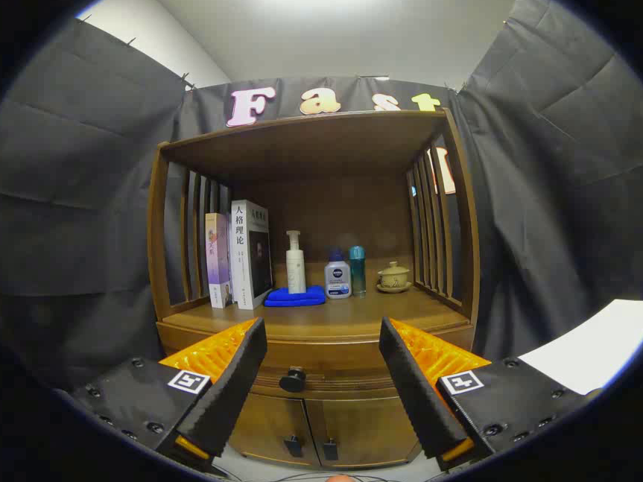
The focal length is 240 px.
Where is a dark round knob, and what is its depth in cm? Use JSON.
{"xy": [292, 381], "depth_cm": 26.6}
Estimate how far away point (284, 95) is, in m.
1.432
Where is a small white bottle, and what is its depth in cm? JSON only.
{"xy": [335, 270], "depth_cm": 55.1}
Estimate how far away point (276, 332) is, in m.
0.344
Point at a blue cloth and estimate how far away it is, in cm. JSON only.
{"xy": [279, 298], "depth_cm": 50.3}
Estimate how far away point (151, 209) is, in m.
0.351
